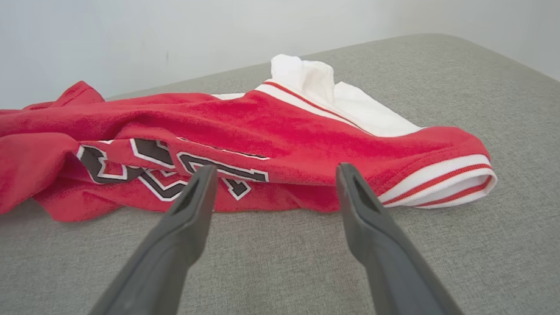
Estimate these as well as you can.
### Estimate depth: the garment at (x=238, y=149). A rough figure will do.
Approximately 216 millimeters

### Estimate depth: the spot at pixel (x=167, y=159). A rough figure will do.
Approximately 206 millimeters

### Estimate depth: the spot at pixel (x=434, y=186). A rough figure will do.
Approximately 170 millimeters

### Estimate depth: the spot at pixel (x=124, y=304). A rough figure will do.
Approximately 61 millimeters

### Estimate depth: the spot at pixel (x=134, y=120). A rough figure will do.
Approximately 229 millimeters

